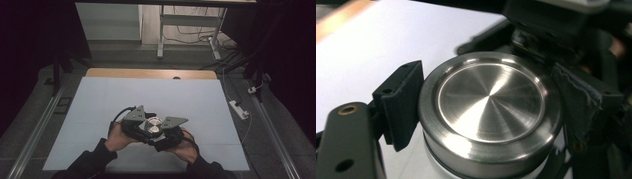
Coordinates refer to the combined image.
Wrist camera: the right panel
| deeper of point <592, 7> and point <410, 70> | point <410, 70> |
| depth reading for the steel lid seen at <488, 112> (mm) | 82 |
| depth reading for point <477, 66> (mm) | 100 |
